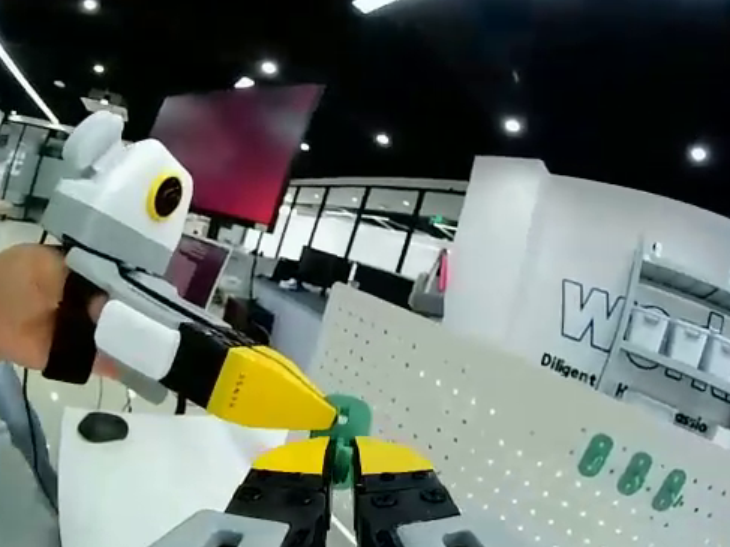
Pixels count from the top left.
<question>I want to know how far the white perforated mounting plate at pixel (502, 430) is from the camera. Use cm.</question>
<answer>28.1cm.</answer>
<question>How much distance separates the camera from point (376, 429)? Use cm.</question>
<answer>39.5cm.</answer>
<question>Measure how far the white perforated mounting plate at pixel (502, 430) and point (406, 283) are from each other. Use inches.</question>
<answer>132.5in.</answer>
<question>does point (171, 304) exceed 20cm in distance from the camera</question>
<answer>No.</answer>
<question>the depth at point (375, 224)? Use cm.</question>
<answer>463.7cm.</answer>
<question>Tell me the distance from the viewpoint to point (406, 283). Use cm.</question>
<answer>362.9cm.</answer>
